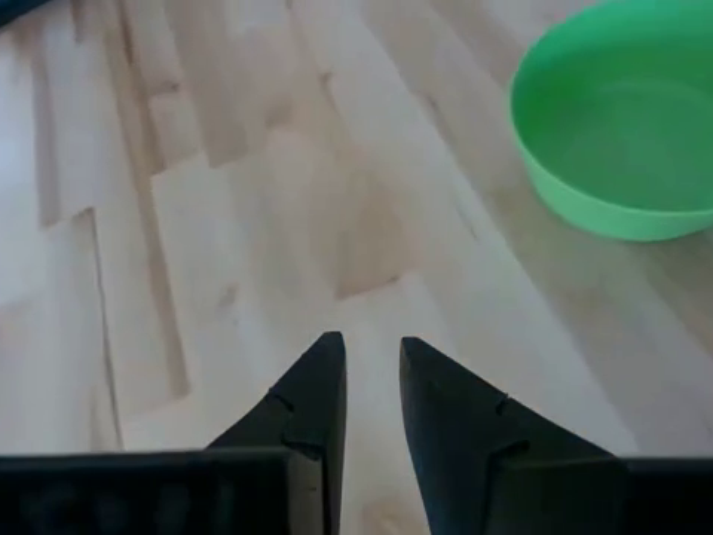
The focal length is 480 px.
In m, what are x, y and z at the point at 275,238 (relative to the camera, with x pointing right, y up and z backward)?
(-0.046, 0.016, -0.272)

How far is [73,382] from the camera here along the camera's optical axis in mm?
262

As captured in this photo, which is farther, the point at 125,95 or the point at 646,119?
the point at 125,95

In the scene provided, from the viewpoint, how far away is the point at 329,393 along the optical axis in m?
0.076

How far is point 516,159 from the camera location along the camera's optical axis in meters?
0.259

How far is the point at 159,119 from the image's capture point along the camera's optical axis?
1.111ft

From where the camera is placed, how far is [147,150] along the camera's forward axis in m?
0.328

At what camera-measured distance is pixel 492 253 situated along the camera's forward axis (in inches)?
9.43

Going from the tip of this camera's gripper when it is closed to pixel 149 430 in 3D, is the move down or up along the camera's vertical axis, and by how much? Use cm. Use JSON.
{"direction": "down", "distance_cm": 6.3}

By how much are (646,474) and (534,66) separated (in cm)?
23.1

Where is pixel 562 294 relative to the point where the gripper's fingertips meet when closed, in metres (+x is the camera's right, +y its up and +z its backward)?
(0.089, 0.007, -0.114)

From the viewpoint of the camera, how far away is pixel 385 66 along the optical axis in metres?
0.310

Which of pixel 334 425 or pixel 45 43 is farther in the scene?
pixel 45 43

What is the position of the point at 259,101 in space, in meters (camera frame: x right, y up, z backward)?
(-0.066, 0.112, -0.322)

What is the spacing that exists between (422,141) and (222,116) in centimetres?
14.2

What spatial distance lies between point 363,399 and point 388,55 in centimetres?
21.8

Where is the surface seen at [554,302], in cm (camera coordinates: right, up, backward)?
(9.0, -1.6, -22.3)

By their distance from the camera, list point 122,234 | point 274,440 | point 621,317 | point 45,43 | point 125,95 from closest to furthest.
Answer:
point 274,440 < point 621,317 < point 122,234 < point 125,95 < point 45,43

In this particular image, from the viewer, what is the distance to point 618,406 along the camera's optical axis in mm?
199

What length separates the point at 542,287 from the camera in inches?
8.93

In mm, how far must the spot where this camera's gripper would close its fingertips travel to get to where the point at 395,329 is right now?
125

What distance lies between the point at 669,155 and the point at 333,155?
0.565 feet

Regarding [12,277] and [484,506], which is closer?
[484,506]

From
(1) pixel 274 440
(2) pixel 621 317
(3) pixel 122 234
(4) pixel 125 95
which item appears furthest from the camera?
(4) pixel 125 95

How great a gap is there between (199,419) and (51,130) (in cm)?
27.5

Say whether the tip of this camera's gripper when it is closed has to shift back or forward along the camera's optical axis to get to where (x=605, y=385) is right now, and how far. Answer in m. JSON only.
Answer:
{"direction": "forward", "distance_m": 0.094}

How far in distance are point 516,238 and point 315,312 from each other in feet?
0.349
